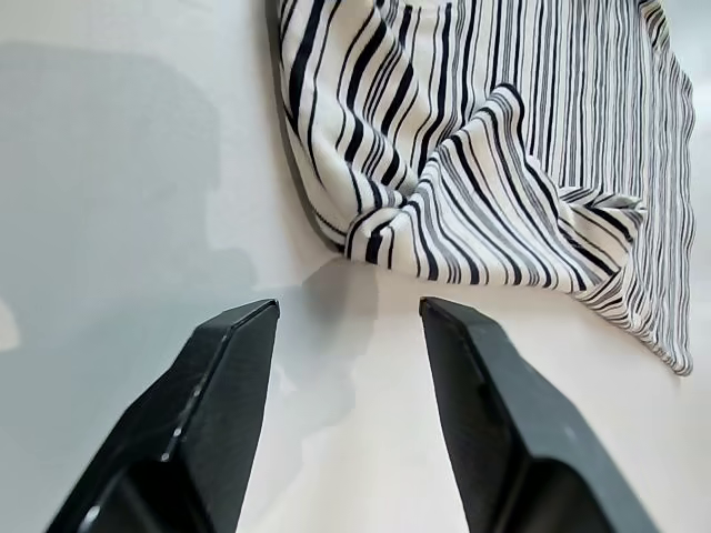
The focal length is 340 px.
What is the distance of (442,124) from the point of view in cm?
14.9

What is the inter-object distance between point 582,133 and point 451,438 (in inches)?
9.33

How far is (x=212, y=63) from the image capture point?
10.1cm

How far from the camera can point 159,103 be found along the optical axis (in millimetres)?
92

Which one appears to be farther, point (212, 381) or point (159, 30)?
point (159, 30)

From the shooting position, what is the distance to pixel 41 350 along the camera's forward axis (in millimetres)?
79

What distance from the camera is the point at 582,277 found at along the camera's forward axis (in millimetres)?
203

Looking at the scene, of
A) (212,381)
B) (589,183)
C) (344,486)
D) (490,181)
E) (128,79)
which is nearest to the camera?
(212,381)

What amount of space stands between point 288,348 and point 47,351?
6.1cm

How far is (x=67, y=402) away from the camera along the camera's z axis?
0.082m

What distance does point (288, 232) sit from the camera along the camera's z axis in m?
0.114

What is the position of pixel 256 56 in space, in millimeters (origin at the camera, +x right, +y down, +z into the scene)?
(-31, -73, 108)

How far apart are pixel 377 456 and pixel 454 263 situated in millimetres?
82

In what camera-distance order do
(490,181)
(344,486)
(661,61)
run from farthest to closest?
1. (661,61)
2. (490,181)
3. (344,486)

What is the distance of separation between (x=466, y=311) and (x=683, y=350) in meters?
0.413

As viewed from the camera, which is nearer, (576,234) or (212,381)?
(212,381)

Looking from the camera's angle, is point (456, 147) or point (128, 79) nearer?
point (128, 79)

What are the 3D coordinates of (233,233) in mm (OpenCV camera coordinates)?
(-37, -16, 104)

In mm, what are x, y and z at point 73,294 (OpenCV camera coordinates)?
(-68, 2, 82)

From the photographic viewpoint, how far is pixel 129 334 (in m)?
0.088

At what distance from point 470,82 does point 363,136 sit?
76 mm

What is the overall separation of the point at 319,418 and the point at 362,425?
0.019 meters

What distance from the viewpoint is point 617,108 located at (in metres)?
0.258
